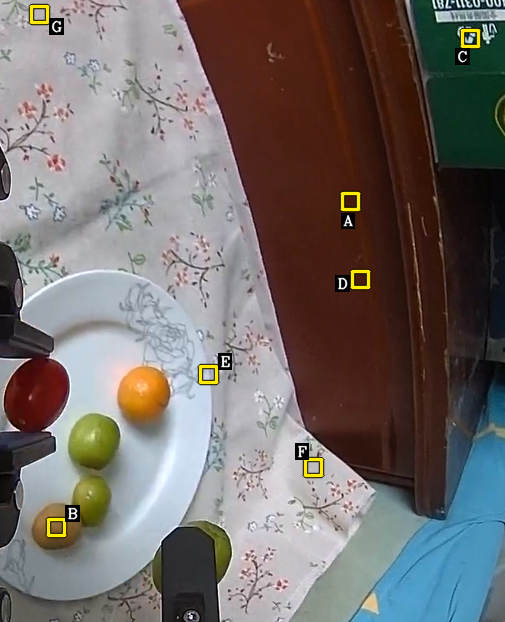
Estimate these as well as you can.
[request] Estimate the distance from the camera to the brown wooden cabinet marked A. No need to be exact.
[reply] 36 cm.
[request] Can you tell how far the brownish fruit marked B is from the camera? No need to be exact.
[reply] 25 cm.
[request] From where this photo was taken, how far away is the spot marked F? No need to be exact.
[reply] 46 cm.
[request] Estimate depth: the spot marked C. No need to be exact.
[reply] 26 cm.
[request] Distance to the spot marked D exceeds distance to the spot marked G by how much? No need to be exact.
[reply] 13 cm.
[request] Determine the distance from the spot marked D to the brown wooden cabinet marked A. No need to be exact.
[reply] 6 cm.
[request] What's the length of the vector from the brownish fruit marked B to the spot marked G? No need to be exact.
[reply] 30 cm.
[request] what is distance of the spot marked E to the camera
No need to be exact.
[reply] 37 cm.
